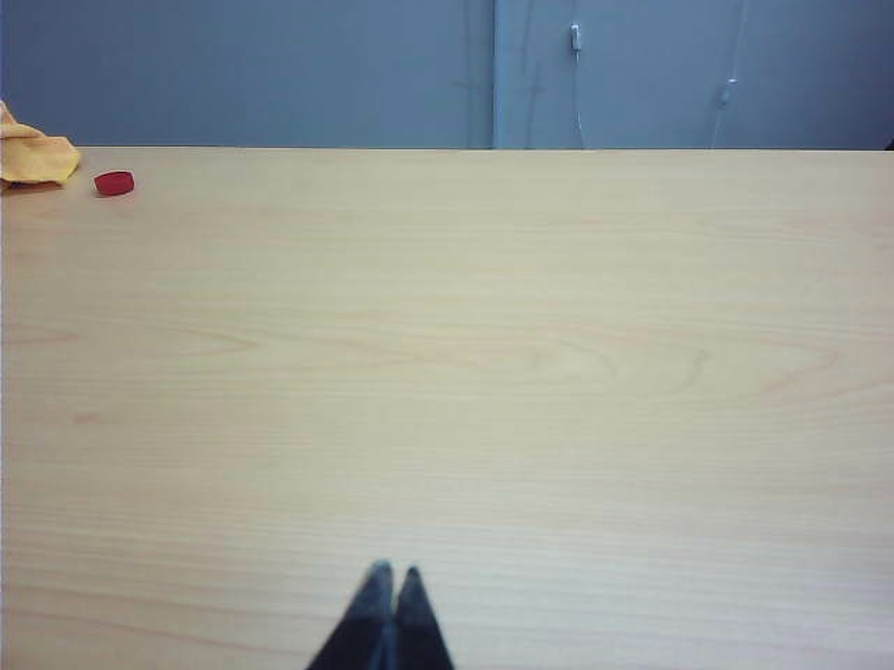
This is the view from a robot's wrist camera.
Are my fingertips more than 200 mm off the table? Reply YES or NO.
NO.
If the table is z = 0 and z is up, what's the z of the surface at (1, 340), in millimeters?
~0 mm.
